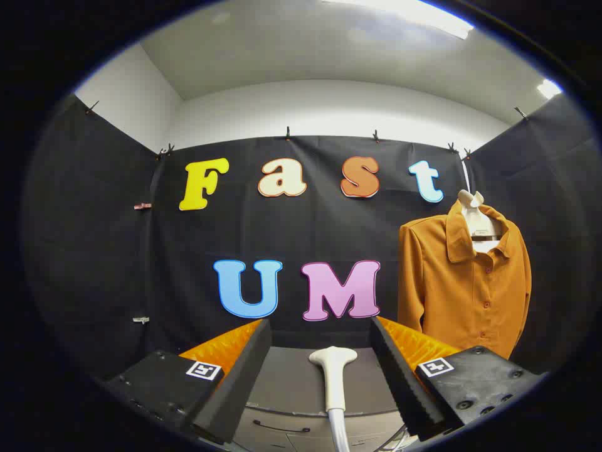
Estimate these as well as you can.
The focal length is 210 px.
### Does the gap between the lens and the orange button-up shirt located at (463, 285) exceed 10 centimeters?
yep

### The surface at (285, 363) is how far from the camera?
approx. 41.7 centimeters

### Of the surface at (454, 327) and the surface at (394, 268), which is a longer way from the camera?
the surface at (394, 268)

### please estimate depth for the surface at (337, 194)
approx. 96.0 centimeters

